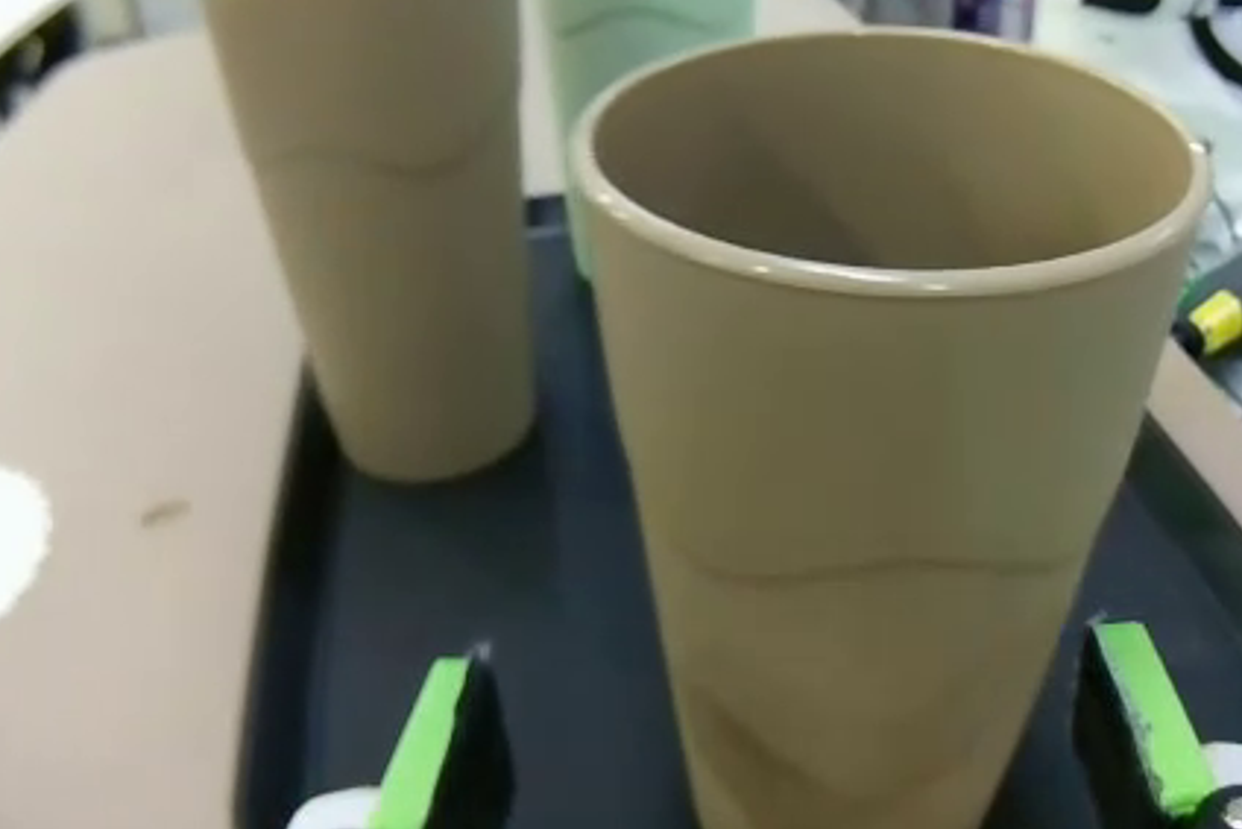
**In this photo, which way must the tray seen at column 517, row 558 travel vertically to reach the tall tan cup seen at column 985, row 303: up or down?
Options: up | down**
up

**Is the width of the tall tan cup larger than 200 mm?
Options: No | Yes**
No

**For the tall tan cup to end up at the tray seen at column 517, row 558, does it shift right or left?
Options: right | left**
left

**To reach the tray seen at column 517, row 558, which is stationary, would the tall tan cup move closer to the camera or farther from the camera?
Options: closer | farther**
farther

